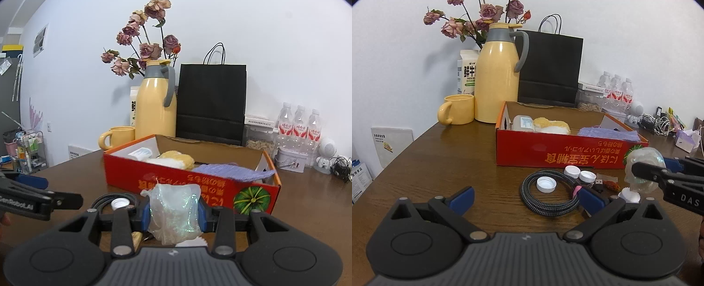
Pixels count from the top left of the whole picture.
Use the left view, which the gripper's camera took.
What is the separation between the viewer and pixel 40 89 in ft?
4.356

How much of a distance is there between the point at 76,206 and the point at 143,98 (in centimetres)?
42.7

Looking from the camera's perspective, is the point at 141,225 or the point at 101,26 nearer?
the point at 141,225

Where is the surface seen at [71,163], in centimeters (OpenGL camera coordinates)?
(-31.4, -5.5, -44.9)

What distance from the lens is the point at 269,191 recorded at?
22.2 centimetres

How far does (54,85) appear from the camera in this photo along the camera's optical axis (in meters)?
1.185

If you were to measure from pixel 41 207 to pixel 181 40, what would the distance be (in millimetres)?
799

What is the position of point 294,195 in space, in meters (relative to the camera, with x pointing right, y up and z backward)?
(0.282, -0.117, -0.325)

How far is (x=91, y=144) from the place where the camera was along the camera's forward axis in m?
1.068

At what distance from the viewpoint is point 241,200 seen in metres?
0.241

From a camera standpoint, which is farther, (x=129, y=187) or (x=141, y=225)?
(x=129, y=187)

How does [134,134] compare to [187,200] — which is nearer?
[187,200]

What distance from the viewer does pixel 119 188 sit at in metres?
0.331

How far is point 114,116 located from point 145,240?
0.844m

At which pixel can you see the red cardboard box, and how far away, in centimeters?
[197, 179], 26.0 centimeters

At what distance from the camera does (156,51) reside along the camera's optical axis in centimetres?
55.1

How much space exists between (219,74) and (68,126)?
3.802 feet

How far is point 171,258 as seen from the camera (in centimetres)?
4.9

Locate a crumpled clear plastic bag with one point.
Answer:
(175, 211)
